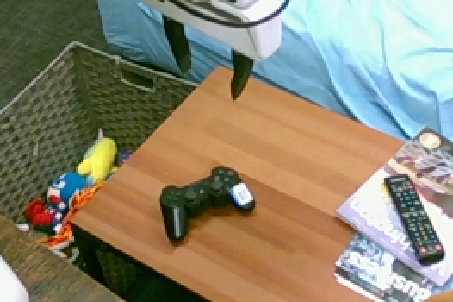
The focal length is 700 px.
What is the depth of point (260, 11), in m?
0.776
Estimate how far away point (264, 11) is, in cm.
77.9
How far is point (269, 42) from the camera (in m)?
0.804
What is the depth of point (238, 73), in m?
0.876
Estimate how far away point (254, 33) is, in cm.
79.4
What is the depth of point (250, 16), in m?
0.773
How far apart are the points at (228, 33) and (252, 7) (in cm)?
6.5
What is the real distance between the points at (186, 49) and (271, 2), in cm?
18.2
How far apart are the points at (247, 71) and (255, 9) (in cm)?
13.1
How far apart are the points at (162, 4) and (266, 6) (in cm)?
15.5
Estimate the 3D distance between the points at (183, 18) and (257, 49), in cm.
11.3
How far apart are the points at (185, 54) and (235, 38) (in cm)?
12.6
